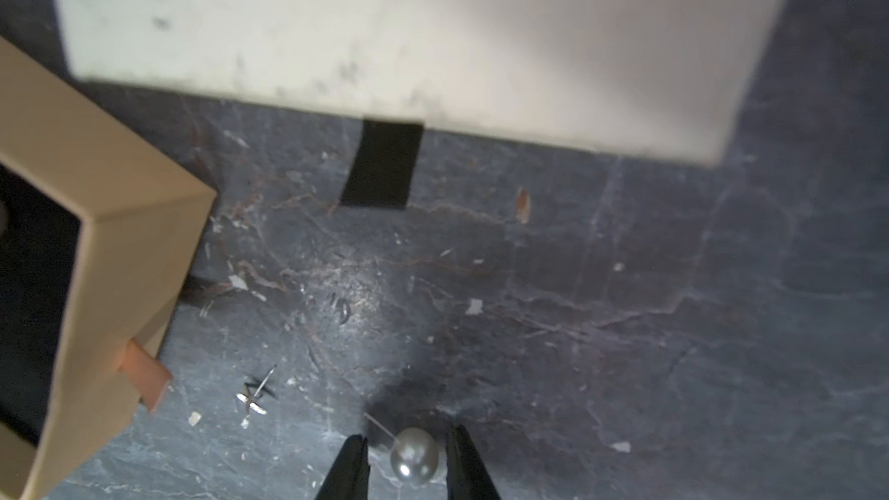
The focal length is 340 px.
Must the end effector translate rightward to align with the beige box near [139, 204]?
No.
Based on the hand-eye camera, up or down to aim at the beige box near [139, 204]?
Up.
